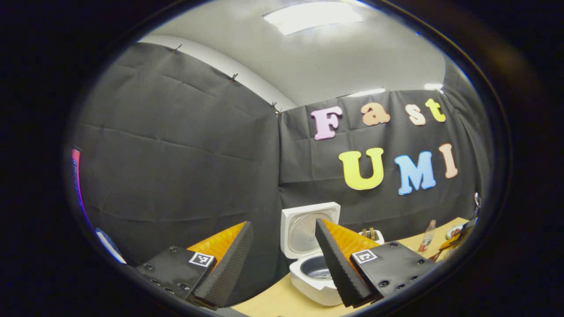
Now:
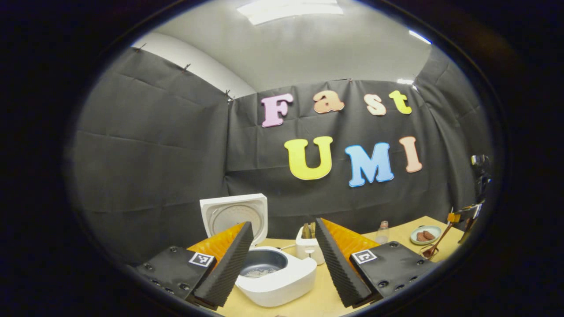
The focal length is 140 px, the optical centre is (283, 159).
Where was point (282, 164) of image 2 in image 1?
[337, 176]
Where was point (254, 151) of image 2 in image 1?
[310, 162]
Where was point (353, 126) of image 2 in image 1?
[400, 137]
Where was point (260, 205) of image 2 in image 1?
[334, 213]
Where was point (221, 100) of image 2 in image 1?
[270, 112]
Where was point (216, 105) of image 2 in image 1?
[266, 116]
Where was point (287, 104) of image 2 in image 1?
[336, 116]
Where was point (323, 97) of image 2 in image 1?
[370, 109]
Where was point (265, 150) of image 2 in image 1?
[319, 162]
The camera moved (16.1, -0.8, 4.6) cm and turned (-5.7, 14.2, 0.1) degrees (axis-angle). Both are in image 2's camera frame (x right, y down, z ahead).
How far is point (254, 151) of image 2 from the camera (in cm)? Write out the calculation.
In image 1: (310, 162)
Lens distortion: small
Corrected for the turn = (310, 162) rotated by (5.7, -14.2, -0.1) degrees = (275, 148)
Shift in x = 275 - 254 = 21 px
Pixels from centre = 275 - 283 = -8 px
Depth = (focal length * move right - pixels from centre * move ahead) / shift = (140 * 16.1 - (-8) * 4.6) / 21 = (2254 - (-36.8)) / 21 = 2290.8 / 21 = 109.1 cm
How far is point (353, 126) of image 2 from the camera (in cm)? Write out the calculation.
In image 1: (400, 137)
Lens distortion: too large to triangulate
Depth by eye: about 93.1 cm
